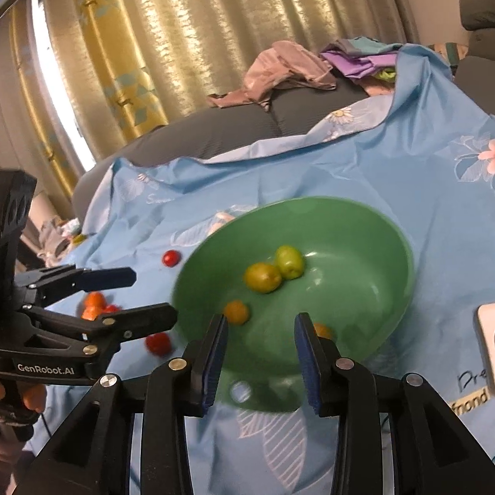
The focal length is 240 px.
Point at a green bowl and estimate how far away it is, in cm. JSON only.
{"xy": [355, 285], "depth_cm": 21.7}
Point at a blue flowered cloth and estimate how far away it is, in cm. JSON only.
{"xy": [438, 164], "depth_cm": 35.1}
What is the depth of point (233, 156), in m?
0.544
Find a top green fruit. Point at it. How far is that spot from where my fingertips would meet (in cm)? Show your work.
Where the fingertips would meet: at (265, 323), depth ≈ 12.9 cm
Top green fruit: at (288, 260), depth ≈ 24.9 cm
Ahead = object depth - fingertip depth = 24.9 - 12.9 = 12.0 cm
Right of the fingertips ≈ 2.6 cm
Down from the fingertips ≈ -3.4 cm
Distance = √(ahead² + right² + down²) = √(12.0² + 2.6² + (-3.4)²) = 12.7 cm
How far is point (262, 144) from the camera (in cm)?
53.0
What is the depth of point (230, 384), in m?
0.115
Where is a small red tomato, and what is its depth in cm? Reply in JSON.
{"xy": [158, 344], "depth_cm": 22.2}
